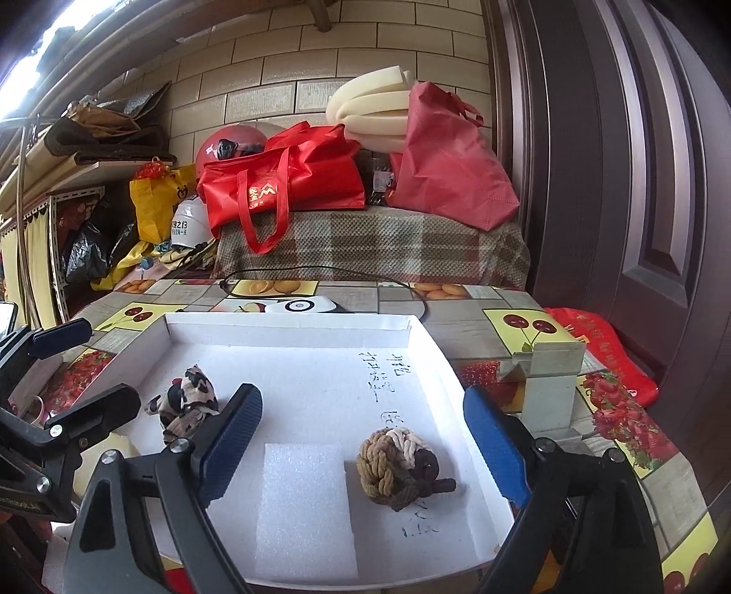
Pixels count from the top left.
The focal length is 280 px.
Query: The white foam tray at x=293, y=327 is it farther from camera than the metal bracket at x=544, y=384?
Result: Yes
Query: From the camera, how far is the white foam block at x=306, y=503? (in millimeters) Roughly is fine. Tell me briefly.
Result: It's 122 mm away.
Query: need distance the white foam tray at x=293, y=327 to the white foam block at x=306, y=503
(in millimeters) Roughly is fine. Tell me briefly.
Result: I get 193 mm.
Query: Depth to the crumpled black-and-cream cloth at x=185, y=407, please. (in millimeters) Roughly is fine. Tell me briefly.
Result: It's 156 mm away.
Query: Say the depth of the point at x=556, y=343. (in millimeters) Roughly is fine. Tell me briefly.
Result: 181 mm.
